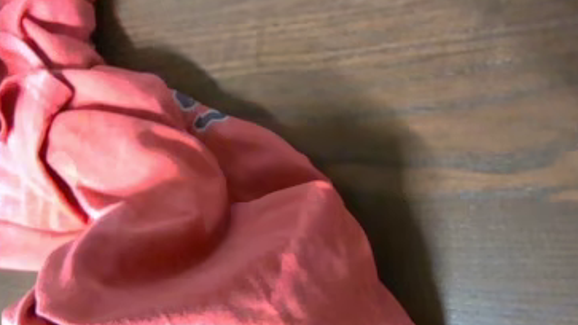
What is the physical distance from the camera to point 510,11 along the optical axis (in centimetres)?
26.7

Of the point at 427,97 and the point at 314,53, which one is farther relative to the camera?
the point at 314,53

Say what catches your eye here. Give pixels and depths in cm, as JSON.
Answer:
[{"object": "shirt", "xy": [164, 273], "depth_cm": 24.6}]

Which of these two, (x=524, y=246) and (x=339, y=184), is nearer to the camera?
(x=524, y=246)

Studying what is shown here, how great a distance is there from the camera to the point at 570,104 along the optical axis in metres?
0.248

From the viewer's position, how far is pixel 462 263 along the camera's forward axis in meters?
0.260

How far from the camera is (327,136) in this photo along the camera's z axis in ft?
1.001

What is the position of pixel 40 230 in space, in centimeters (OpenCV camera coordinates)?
(-16.8, 4.6, 35.0)

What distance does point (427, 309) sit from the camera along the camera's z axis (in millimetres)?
264

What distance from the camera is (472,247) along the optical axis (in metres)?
0.259

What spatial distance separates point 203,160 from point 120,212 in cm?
5.7

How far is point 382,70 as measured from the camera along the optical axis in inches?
11.61

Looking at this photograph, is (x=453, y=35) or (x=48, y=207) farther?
(x=48, y=207)

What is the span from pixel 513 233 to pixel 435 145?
6.0 centimetres

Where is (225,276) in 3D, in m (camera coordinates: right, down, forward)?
(-0.029, 0.052, 0.232)

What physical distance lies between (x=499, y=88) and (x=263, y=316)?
0.164 m

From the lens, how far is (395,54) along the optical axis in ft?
0.960

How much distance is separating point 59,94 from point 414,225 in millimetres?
233
